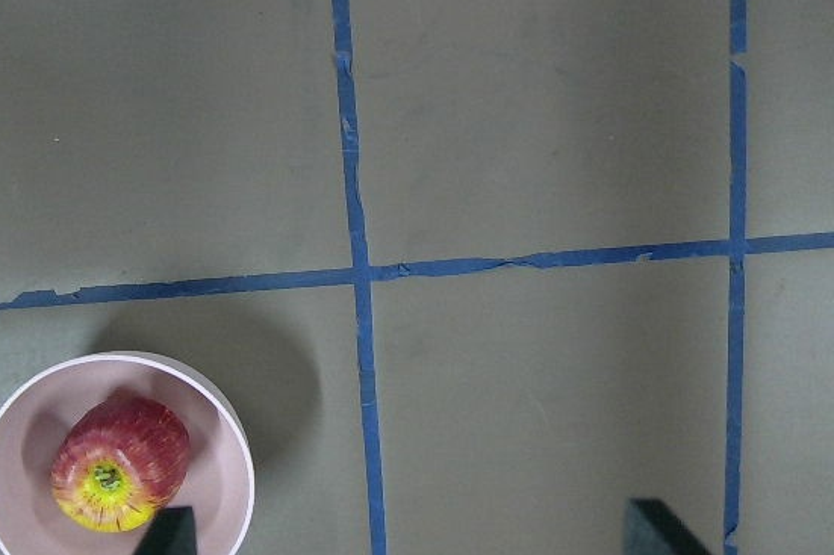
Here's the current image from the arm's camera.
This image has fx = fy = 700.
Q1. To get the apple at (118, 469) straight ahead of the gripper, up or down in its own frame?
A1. To aim directly at the apple at (118, 469), the end effector must shift, in its own frame, down.

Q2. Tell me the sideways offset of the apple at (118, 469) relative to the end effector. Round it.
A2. 0.14 m to the left to line up with the apple at (118, 469).

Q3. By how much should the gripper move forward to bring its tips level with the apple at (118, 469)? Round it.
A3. About 0.21 m, forward only.

